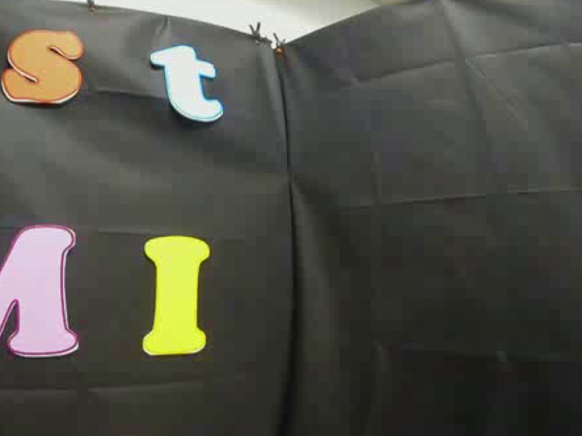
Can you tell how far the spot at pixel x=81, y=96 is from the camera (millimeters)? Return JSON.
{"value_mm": 911}

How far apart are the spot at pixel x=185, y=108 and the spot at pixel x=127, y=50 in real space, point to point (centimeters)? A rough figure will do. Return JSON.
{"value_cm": 25}

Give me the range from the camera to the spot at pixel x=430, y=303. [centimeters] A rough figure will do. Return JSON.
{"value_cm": 95}

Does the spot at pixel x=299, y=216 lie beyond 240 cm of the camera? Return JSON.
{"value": false}

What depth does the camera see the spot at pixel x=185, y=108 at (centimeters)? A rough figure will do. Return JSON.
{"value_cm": 109}

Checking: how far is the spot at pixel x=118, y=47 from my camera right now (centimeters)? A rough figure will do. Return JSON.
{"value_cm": 102}

